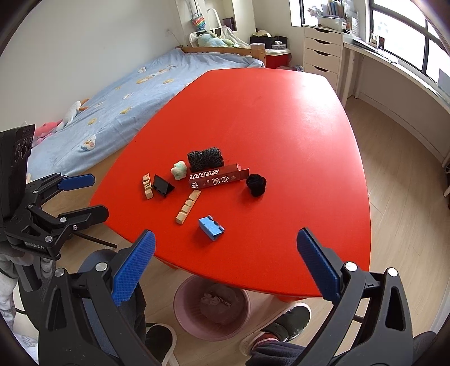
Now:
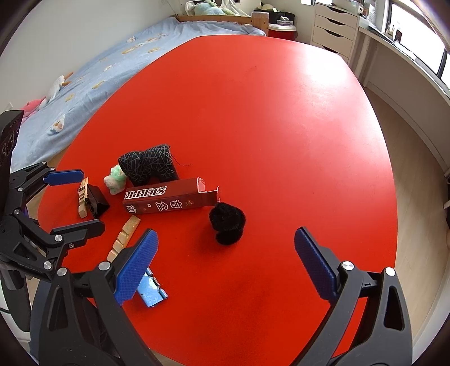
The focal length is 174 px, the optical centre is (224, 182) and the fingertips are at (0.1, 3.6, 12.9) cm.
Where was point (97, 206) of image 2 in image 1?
[167, 187]
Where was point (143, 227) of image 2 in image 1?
[203, 195]
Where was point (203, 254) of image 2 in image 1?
[244, 203]
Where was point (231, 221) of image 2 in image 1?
[258, 181]
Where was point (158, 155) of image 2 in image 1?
[213, 151]
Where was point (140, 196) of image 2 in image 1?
[201, 176]
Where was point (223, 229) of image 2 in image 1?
[255, 186]
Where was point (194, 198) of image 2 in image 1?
[236, 174]
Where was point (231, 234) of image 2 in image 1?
[259, 188]
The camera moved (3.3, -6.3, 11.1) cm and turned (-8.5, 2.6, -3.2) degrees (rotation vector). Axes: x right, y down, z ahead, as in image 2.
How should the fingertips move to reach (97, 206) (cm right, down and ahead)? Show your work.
Match in image 1: (167, 187)
Lens distortion: too large to triangulate
Depth by eye ≈ 14.5 cm
Right of the camera ≈ -13.4 cm
Down from the camera ≈ 2.5 cm
From the fingertips = (right, down, depth) - fingertips = (-13.4, 2.5, 14.5) - (0.1, 3.6, 12.9) = (-13.5, -1.1, 1.6) cm
Between the fingers? no
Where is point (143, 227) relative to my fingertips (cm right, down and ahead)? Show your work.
Match in image 1: (203, 195)
Lens distortion: too large to triangulate
Depth by eye ≈ 14.7 cm
Right of the camera ≈ -7.6 cm
Down from the camera ≈ 4.2 cm
From the fingertips = (right, down, depth) - fingertips = (-7.6, 4.2, 14.7) - (0.1, 3.6, 12.9) = (-7.7, 0.6, 1.8) cm
Between the fingers? no
